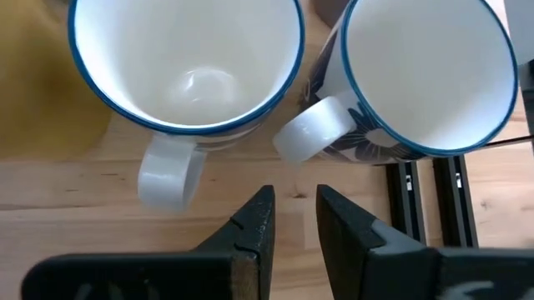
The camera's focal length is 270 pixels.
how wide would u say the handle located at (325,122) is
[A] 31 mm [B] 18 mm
B
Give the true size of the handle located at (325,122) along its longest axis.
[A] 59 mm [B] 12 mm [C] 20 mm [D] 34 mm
D
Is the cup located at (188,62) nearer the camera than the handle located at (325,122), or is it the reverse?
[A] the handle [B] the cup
A
